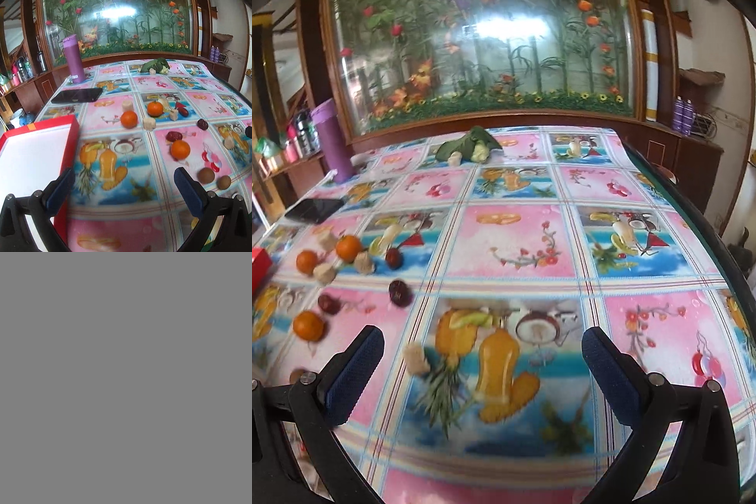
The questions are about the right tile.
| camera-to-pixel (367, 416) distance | 12 centimetres |
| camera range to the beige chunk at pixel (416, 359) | 15 centimetres |
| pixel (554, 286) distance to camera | 21 centimetres |
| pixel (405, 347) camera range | 16 centimetres |
